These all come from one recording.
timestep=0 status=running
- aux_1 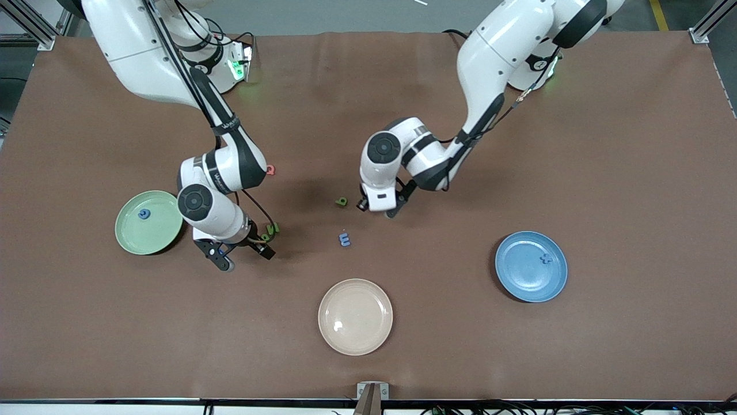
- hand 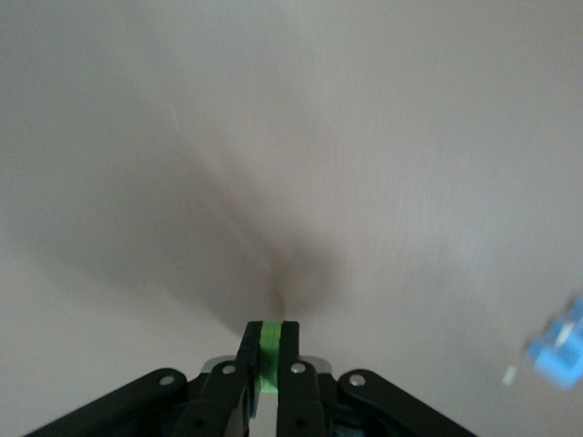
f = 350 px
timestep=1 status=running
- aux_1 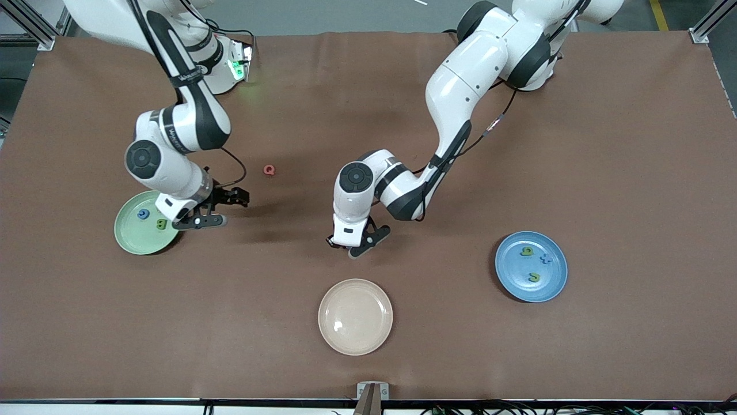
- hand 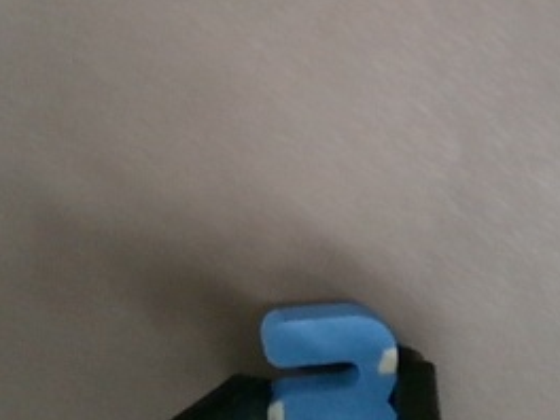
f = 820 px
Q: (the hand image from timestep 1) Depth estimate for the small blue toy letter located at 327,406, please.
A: 0.150 m.
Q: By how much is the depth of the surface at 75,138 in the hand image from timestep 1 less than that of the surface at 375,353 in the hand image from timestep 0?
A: 0.028 m.
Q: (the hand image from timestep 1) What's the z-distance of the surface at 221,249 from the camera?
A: 0.152 m.
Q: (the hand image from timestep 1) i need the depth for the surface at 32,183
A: 0.148 m.
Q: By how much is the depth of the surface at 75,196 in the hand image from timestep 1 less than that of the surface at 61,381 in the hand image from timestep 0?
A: 0.032 m.
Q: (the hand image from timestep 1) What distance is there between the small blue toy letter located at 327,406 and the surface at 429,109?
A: 0.056 m.
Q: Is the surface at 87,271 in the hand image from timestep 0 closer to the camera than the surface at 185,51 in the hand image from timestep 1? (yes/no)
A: No.
